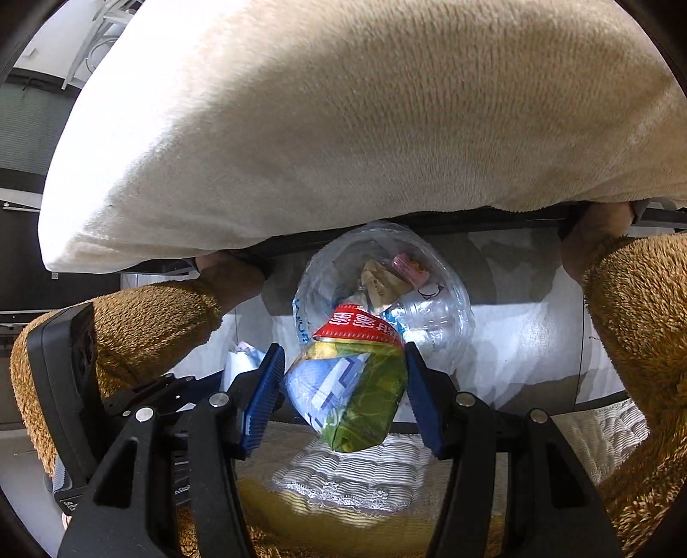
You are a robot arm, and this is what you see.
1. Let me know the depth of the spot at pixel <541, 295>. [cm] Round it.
Approximately 36 centimetres.
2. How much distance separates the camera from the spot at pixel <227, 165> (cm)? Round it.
Approximately 10 centimetres.
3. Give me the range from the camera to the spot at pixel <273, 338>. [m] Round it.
Approximately 0.59 metres.
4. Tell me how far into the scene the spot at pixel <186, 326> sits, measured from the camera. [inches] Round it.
Approximately 13 inches.
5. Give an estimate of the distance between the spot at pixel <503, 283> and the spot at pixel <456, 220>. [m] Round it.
Approximately 0.15 metres.
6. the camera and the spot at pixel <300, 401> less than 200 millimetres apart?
Yes.
